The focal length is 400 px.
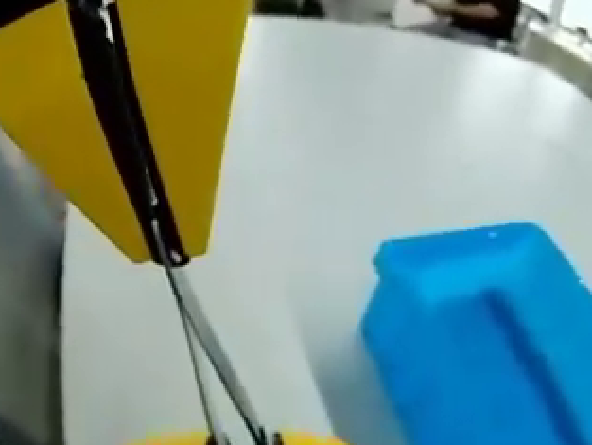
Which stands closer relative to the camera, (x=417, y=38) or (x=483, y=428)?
(x=483, y=428)

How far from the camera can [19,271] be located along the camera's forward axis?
17.7 centimetres

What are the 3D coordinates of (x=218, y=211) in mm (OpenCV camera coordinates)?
(-50, -7, 254)

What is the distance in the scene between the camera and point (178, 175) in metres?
0.060

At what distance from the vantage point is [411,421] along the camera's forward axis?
0.158 m

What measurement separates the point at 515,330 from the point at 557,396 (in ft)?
0.165

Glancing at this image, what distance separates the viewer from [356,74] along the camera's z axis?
504 millimetres

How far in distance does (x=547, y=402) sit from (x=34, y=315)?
0.947 ft

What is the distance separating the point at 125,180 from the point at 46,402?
6.71 inches

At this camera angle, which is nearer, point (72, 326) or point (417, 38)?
point (72, 326)

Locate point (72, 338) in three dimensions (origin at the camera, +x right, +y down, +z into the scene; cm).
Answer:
(-10.7, 5.6, 16.5)

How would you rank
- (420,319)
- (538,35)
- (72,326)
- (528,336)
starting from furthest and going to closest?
1. (538,35)
2. (528,336)
3. (72,326)
4. (420,319)

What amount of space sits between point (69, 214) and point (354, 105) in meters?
0.313

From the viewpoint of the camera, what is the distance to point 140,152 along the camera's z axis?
0.060m

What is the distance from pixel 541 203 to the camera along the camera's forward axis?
34.6 centimetres

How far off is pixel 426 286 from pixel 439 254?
0.075ft

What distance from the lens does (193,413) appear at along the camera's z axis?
0.153 metres

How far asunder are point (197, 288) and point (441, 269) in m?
0.129

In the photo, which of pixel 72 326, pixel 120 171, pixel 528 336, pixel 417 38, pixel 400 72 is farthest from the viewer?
pixel 417 38

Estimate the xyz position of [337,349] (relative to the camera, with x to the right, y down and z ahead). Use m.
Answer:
(0.022, 0.063, 0.192)

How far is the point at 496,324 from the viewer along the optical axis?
215 mm

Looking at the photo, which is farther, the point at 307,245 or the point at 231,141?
the point at 231,141

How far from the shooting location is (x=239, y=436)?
15.0 cm
